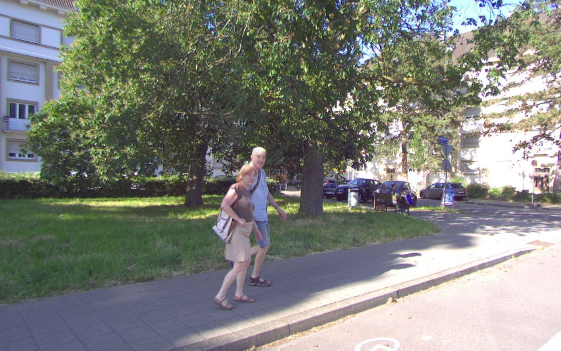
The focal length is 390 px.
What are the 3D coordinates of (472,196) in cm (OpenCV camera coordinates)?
(1609, 173, 3346)

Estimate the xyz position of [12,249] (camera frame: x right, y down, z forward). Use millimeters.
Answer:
(-4247, 1135, 6144)

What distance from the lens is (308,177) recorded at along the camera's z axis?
41.2ft

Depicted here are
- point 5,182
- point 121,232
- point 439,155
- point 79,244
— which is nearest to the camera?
point 79,244

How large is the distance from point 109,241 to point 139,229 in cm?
180

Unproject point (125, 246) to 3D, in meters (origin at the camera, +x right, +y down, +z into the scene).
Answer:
(-2.64, 1.17, 6.67)

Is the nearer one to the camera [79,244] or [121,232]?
[79,244]

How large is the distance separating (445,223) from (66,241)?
1053 centimetres

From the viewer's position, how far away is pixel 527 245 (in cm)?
921

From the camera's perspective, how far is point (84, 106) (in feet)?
43.0

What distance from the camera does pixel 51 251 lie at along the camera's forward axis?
245 inches

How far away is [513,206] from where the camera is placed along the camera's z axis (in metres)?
23.9

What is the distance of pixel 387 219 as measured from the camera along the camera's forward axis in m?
12.2

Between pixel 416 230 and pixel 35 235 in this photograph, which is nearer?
pixel 35 235

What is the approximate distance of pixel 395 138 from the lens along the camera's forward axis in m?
44.2

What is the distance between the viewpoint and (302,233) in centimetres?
874

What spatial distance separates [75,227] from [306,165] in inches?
271

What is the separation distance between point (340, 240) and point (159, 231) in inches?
153

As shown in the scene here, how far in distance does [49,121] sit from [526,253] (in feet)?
43.5

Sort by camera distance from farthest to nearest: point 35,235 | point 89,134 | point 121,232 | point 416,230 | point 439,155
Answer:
point 439,155 > point 89,134 > point 416,230 > point 121,232 > point 35,235

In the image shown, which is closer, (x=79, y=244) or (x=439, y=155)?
(x=79, y=244)

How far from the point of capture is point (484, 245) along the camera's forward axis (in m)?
8.82

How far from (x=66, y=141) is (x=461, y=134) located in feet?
151
